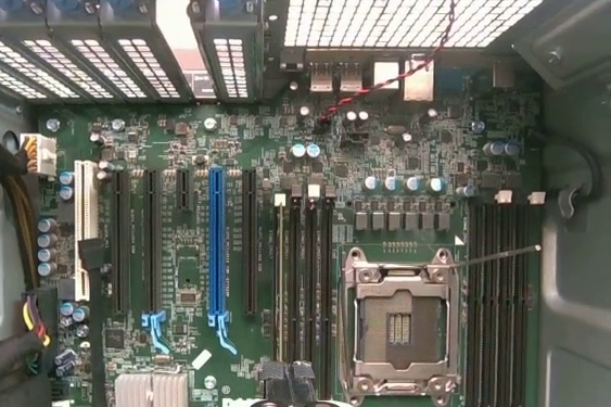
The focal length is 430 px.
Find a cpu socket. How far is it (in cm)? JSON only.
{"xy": [399, 319], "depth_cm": 27.1}
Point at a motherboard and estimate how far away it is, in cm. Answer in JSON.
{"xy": [269, 232], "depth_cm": 27.3}
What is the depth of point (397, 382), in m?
0.270
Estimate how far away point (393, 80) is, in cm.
22.0
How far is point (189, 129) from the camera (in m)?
0.272
